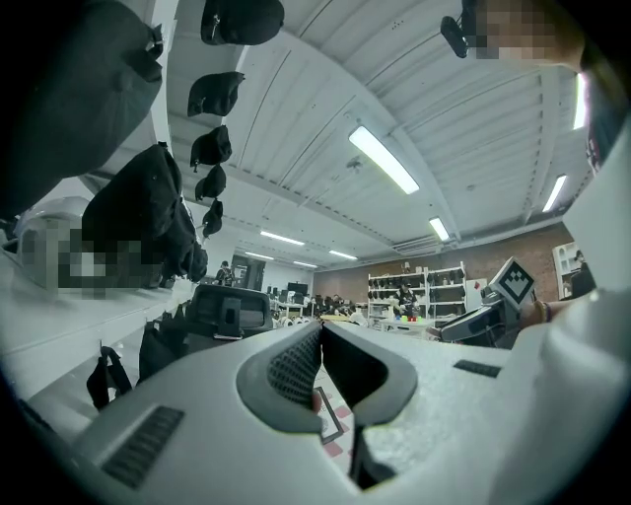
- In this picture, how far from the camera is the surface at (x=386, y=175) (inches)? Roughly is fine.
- It's roughly 77 inches from the lens.
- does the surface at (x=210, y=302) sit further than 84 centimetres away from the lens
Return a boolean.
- False
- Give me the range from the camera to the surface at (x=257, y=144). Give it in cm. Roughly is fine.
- I'd say 163 centimetres.
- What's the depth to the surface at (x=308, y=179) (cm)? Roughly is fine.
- I'd say 224 centimetres.
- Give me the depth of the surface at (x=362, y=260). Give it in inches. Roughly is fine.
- Around 196 inches.
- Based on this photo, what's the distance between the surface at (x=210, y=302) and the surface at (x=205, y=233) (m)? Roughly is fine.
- About 1.04 metres apart.
